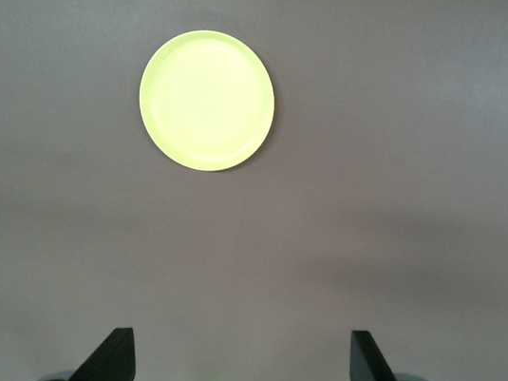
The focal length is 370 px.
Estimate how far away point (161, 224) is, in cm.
56.5
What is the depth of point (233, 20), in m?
0.487
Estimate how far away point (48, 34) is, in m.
0.500
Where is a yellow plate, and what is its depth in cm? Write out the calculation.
Position in the image: (206, 89)
Opposite edges: (206, 30), (206, 170)
Span in the image = 170 - 30 = 140 px
Physical span ≈ 18.6 cm
Depth = focal length * physical span / span in the image = 370 * 18.6 / 140 = 49.2 cm
